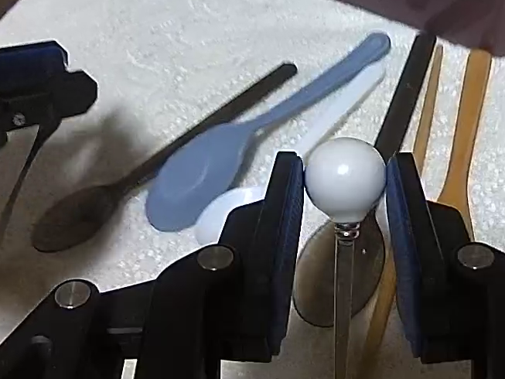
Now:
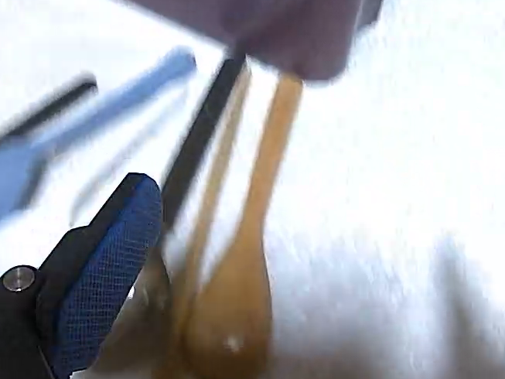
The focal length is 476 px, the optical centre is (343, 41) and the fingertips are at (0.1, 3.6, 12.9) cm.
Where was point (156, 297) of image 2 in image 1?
[369, 260]
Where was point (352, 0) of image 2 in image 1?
out of view
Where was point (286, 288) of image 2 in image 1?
[487, 238]
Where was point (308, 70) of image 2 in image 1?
[495, 44]
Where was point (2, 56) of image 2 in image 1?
[195, 49]
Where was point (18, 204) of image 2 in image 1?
[232, 183]
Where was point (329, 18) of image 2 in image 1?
out of view
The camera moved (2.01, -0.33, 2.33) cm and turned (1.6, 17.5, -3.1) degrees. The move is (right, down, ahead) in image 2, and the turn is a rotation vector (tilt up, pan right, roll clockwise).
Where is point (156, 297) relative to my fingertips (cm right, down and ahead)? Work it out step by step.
In image 1: (369, 260)
Lens distortion: too large to triangulate
Depth by eye ≈ 14.1 cm
Right of the camera ≈ -6.6 cm
Down from the camera ≈ 9.0 cm
Offset = (right, down, depth) − fingertips = (-6.6, 9.0, 14.1) − (0.1, 3.6, 12.9) = (-6.7, 5.4, 1.2) cm
Between the fingers? no
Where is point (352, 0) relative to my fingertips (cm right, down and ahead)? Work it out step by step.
In image 1: out of view, so can't triangulate
Depth by eye ≈ 20.7 cm
Right of the camera = (x − centre x) × depth / focal length = (352 − 343) × 20.7 / 476 = 0.4 cm
Down from the camera = (y − centre y) × depth / focal length = (0 − 41) × 20.7 / 476 = -1.8 cm
Offset = (right, down, depth) − fingertips = (0.4, -1.8, 20.7) − (0.1, 3.6, 12.9) = (0.3, -5.4, 7.8) cm
Between the fingers? no
